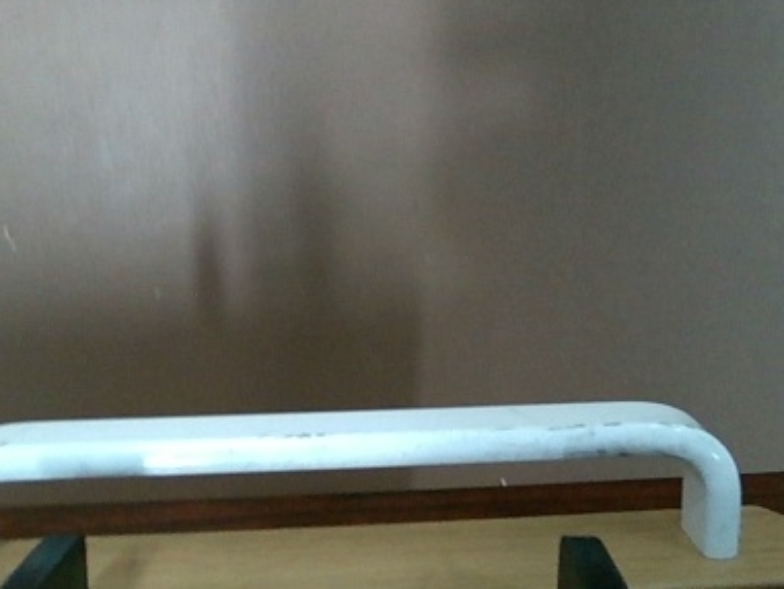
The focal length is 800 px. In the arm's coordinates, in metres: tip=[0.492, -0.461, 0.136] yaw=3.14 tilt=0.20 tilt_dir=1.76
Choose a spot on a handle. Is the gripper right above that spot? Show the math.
Handle: pixel (328, 441)
Going straight down, the gripper lands at: (322, 557)
Offset right in the image ≈ 0.003 m
Offset up in the image ≈ 0.028 m
Image right, in the arm's axes = (cos(yaw), sin(yaw)) = (cos(3.14), sin(3.14)) = (-1.000, 0.002)
Image up, in the arm's axes = (-sin(yaw), cos(yaw)) = (-0.002, -1.000)
Move = offset right * image right + offset up * image up = 0.003 * (-1.000, 0.002) + 0.028 * (-0.002, -1.000) = (-0.003, -0.028) m
Goal = tip + move = (0.492, -0.461) + (-0.003, -0.028) = (0.489, -0.489) m
Distance to move = sqrt((-0.003)^2 + (-0.028)^2) = 0.028 m
Lined up (within 0.02 m)? 0.028 >= 0.02, so no
